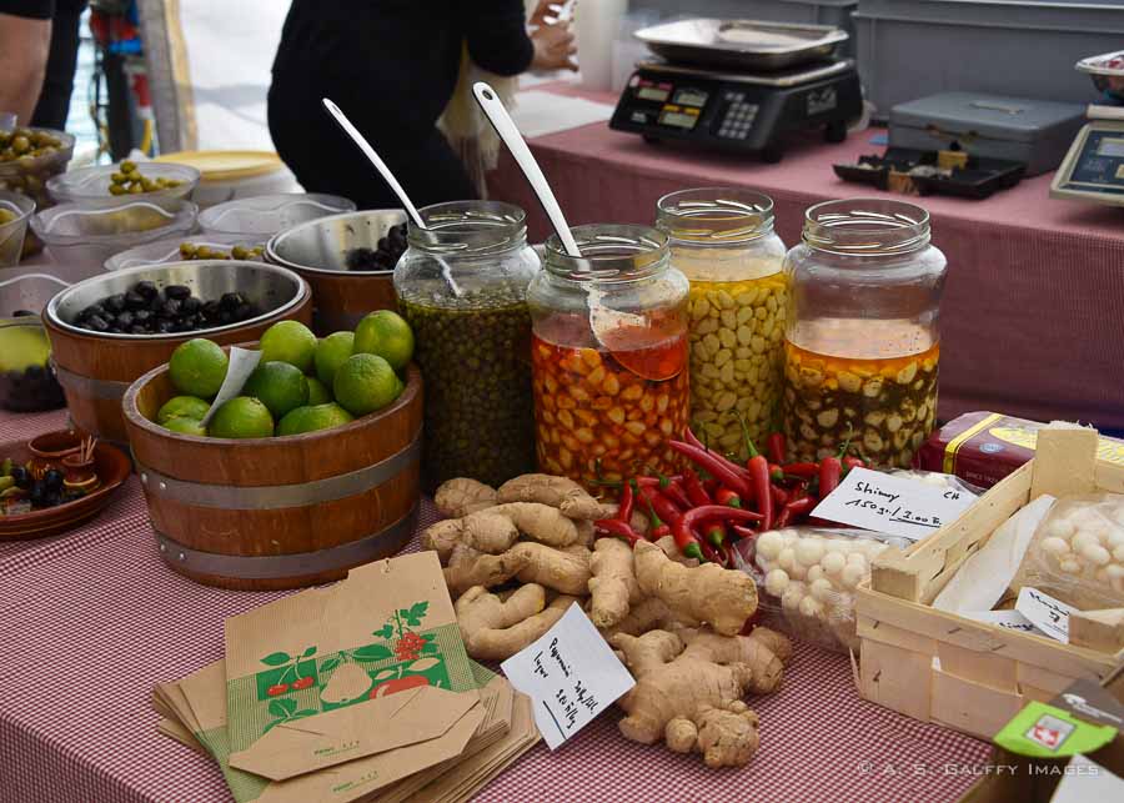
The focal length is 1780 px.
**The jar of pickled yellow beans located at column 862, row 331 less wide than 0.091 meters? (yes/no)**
No.

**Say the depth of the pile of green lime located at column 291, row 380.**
Roughly 1.55 meters.

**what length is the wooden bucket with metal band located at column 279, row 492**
Roughly 0.23 meters.

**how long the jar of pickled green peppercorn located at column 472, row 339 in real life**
Roughly 0.25 meters.

